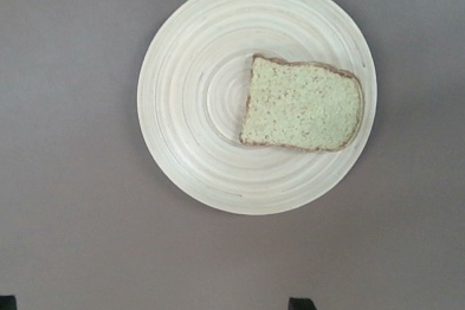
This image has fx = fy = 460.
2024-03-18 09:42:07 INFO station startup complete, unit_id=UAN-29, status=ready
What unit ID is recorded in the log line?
The unit ID recorded in the log line is UAN-29.

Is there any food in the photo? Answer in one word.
Yes

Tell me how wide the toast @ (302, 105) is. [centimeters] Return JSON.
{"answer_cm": 14.6}

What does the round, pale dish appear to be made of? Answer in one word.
Wood

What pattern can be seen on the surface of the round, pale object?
Concentric rings

